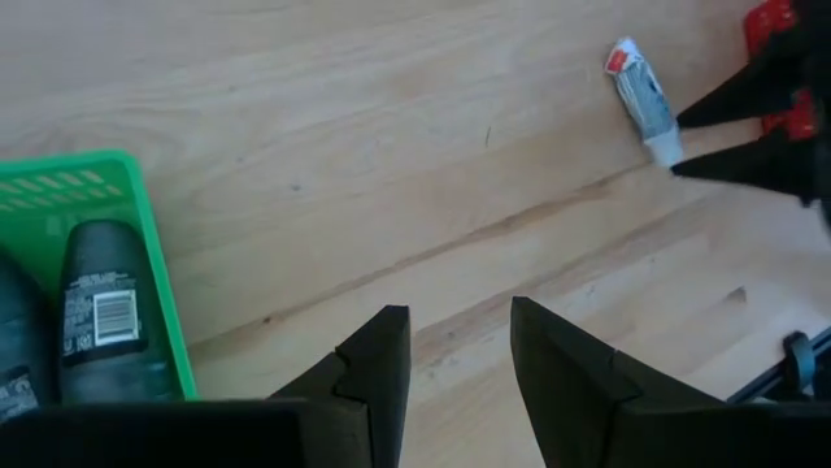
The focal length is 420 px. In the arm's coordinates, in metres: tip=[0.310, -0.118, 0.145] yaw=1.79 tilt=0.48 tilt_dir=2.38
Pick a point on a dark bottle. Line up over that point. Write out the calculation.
Dark bottle: at (117, 359)
Spot straight below the gripper: (335, 249)
Offset right in the image ~ -0.103 m
Offset up in the image ~ -0.039 m
Image right, in the arm's axes = (cos(yaw), sin(yaw)) = (cos(1.79), sin(1.79)) = (-0.217, 0.976)
Image up, in the arm's axes = (-sin(yaw), cos(yaw)) = (-0.976, -0.217)
Move = offset right * image right + offset up * image up = -0.103 * (-0.217, 0.976) + (-0.039) * (-0.976, -0.217) = (0.060, -0.092) m
New position = tip + move = (0.310, -0.118) + (0.060, -0.092) = (0.370, -0.210) m
Distance to move = sqrt(0.060**2 + (-0.092)**2) = 0.110 m
Lined up before the move (within 0.02 m)? 0.110 >= 0.02, so no
